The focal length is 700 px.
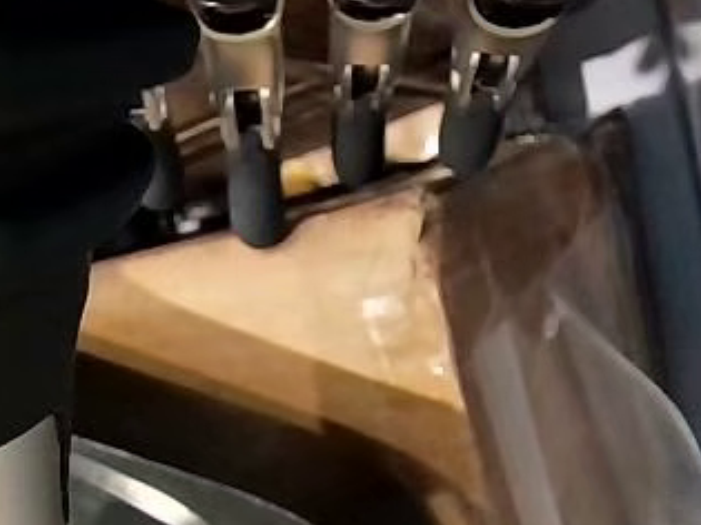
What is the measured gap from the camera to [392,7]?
0.13m

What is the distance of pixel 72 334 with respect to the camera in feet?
0.23

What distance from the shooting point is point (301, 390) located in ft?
0.59

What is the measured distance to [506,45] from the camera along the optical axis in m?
0.13

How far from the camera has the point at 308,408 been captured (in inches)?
7.17

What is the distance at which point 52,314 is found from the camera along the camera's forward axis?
0.07 metres

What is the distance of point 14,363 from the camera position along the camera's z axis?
0.07 m

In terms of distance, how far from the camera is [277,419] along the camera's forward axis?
189 millimetres
